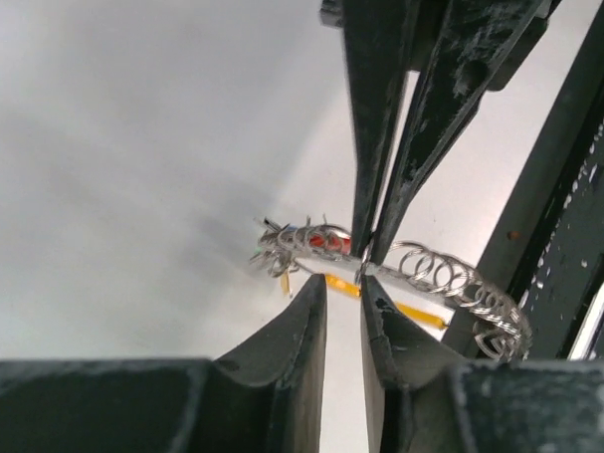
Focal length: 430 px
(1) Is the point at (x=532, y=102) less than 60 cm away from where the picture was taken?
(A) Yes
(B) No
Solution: A
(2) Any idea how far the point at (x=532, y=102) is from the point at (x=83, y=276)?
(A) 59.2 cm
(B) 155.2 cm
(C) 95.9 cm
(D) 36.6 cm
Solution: D
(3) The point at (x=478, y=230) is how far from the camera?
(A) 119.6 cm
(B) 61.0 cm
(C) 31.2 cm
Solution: C
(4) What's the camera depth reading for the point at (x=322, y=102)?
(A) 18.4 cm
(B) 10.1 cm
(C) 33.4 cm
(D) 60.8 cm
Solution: C
